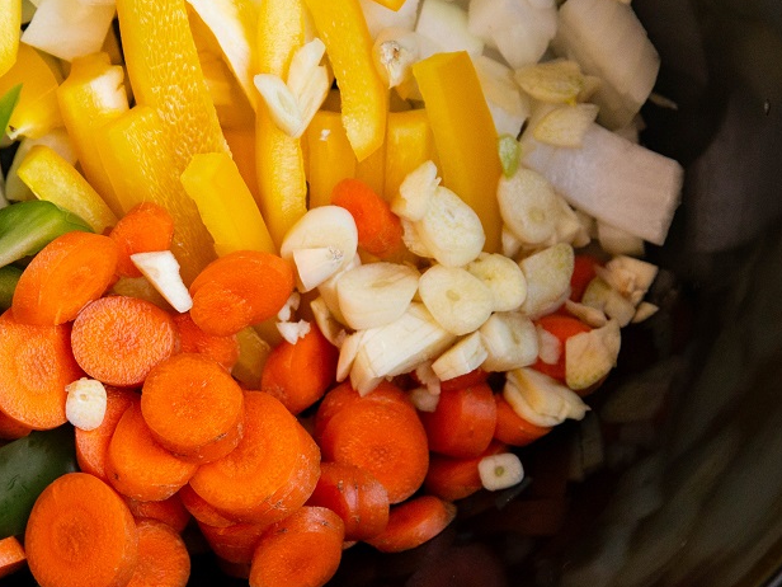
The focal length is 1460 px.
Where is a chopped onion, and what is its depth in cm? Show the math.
Position in the image: (612, 181)
Opposite edges: (522, 142), (675, 206)
Apparent span = √((675 - 522)² + (206 - 142)²) = 166 px
Physical span ≈ 2.9 cm
Distance = focal length · physical span / apparent span = 1460 · 2.9 / 166 = 25.5 cm
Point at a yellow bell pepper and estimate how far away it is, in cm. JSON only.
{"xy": [267, 131], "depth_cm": 24.3}
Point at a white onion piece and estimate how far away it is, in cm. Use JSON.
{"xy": [608, 51], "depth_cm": 25.5}
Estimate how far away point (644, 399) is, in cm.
24.3
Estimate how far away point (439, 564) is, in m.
0.238
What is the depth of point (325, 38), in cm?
24.3
